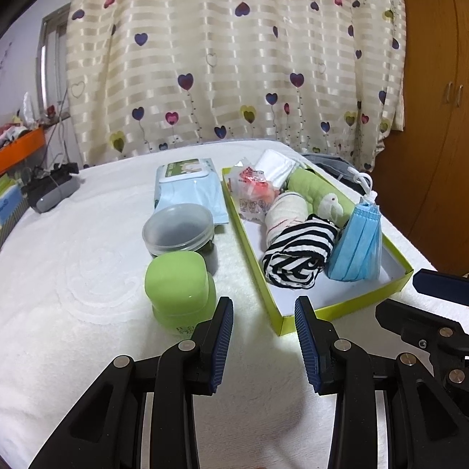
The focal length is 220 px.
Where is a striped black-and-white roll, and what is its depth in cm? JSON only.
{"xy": [298, 254], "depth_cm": 19.0}
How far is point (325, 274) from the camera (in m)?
0.23
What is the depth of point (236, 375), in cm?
15.0
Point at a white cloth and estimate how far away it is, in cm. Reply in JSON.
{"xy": [85, 259], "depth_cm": 22.9}
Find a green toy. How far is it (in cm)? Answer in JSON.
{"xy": [326, 201], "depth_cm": 24.5}
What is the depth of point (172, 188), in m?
0.23
